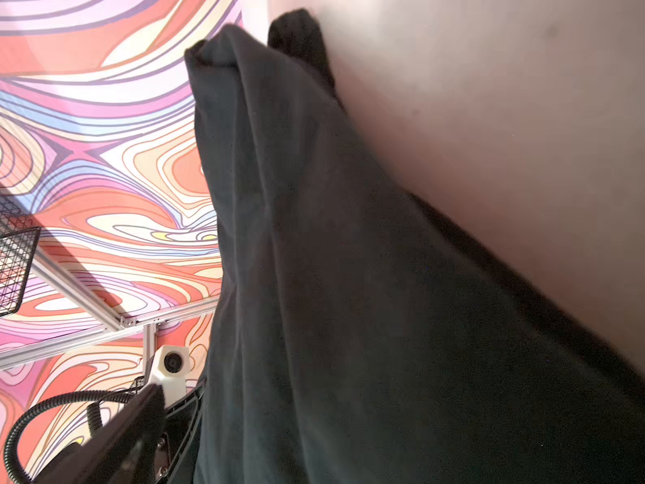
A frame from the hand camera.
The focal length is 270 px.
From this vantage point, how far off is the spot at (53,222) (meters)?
About 0.442 meters.

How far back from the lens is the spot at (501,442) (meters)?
It's roughly 0.053 meters from the lens.

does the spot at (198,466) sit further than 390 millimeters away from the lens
no

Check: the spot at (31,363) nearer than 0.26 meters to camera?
no

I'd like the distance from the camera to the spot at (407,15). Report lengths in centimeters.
It's about 7.6 centimeters away.

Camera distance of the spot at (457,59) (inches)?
It's roughly 2.6 inches from the lens.

